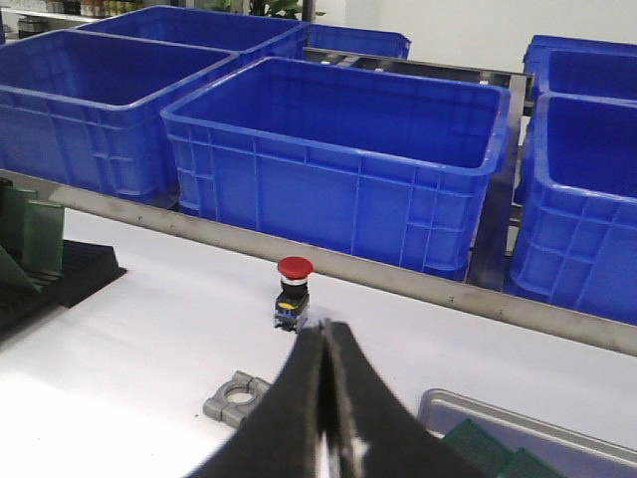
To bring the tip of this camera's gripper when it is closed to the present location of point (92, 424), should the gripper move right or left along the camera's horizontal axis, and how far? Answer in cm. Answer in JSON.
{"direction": "left", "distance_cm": 18.8}

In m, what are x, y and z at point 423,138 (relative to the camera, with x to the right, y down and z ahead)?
(0.184, -0.151, 0.837)

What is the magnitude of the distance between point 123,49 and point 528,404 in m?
0.946

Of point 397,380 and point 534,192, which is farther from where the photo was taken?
point 534,192

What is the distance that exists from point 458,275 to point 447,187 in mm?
123

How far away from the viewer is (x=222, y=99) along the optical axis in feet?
2.517

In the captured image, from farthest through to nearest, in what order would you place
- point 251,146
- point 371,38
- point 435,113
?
point 371,38 > point 435,113 > point 251,146

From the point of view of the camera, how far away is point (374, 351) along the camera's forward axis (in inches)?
20.43

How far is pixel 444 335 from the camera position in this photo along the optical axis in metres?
0.552

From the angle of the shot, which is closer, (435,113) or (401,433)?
(401,433)

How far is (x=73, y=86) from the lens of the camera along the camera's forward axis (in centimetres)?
105.6

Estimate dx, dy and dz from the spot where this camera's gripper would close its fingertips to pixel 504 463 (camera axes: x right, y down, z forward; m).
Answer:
(0.149, 0.158, 0.283)

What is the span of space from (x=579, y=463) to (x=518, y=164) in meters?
0.561

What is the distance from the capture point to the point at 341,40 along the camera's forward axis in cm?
204.2

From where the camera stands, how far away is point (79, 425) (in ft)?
1.338

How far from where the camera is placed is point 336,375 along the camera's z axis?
89 mm

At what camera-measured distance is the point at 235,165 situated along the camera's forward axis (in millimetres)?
637

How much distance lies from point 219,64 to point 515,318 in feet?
2.001

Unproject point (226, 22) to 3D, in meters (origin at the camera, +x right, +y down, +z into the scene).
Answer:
(-0.220, -0.506, 1.218)

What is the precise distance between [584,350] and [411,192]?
10.12 inches

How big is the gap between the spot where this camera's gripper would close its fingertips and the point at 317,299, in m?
0.485

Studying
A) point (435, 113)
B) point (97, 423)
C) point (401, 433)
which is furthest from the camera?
point (435, 113)

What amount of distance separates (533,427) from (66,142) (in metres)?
0.702

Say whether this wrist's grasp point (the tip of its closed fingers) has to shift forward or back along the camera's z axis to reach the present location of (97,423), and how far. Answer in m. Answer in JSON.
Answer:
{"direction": "forward", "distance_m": 0.295}

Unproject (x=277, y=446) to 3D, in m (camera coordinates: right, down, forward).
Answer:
(-0.005, 0.030, 0.068)

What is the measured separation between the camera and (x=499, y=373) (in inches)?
19.74

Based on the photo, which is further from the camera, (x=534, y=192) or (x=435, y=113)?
(x=435, y=113)
